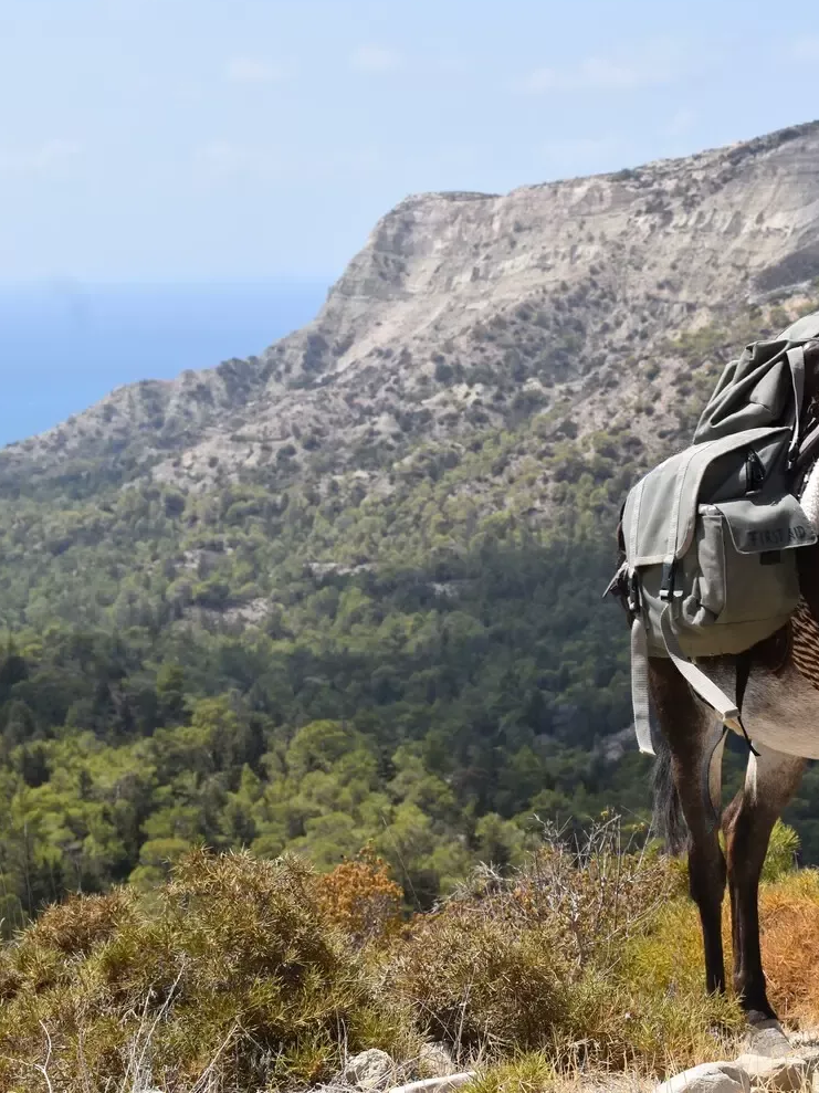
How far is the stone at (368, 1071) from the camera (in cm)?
431.2
